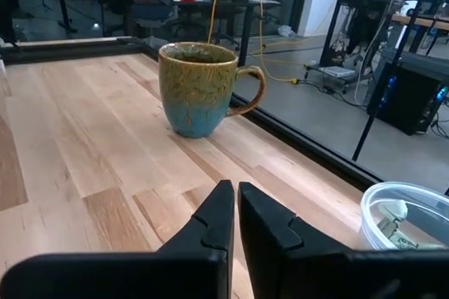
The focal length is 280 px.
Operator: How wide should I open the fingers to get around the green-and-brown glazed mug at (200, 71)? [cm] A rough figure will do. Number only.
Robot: 14
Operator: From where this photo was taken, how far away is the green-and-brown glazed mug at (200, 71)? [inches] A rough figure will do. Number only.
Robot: 13
